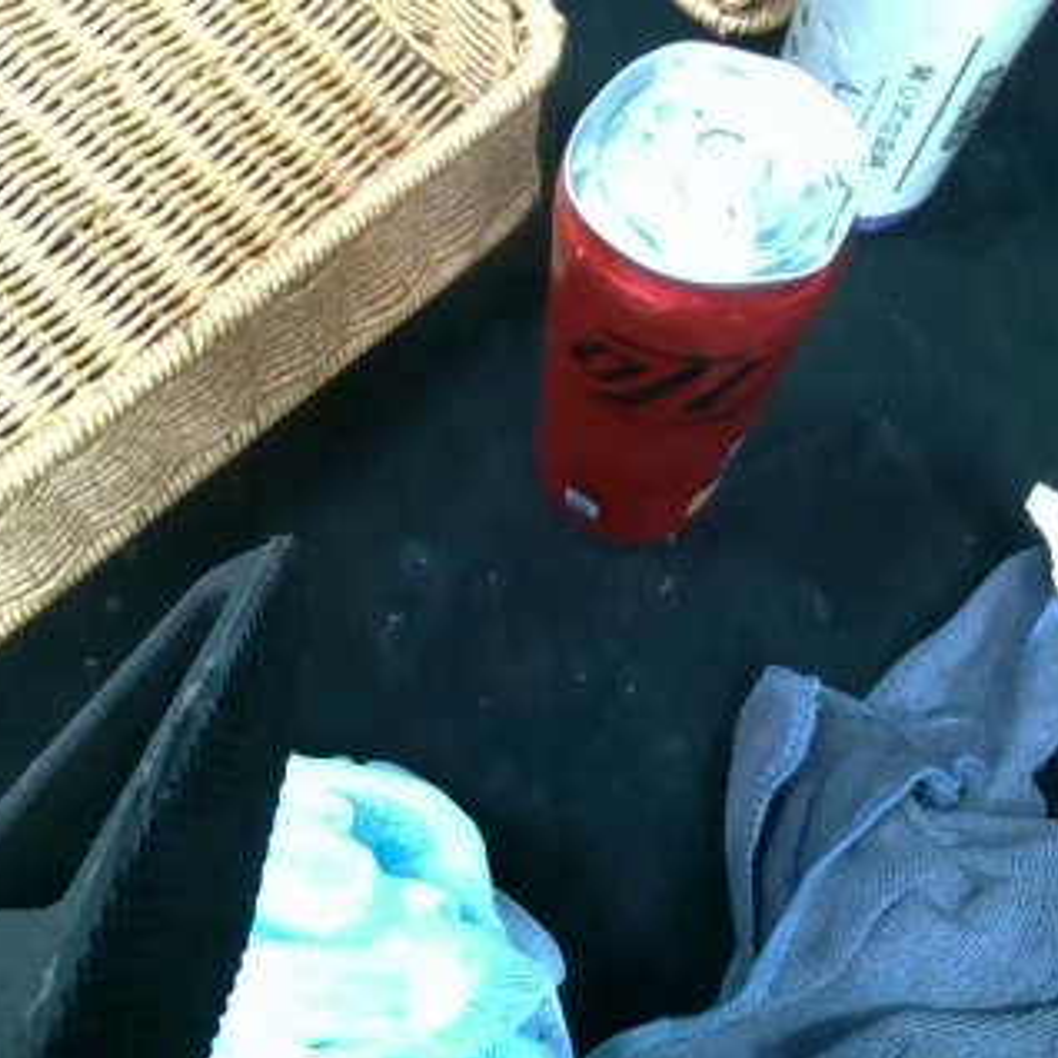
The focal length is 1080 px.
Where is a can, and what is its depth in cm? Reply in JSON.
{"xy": [710, 181], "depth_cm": 19.2}
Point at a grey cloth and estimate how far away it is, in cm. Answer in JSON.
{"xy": [976, 933], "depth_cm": 26.0}
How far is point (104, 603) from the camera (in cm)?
30.1
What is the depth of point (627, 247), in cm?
18.7
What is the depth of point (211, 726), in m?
0.090
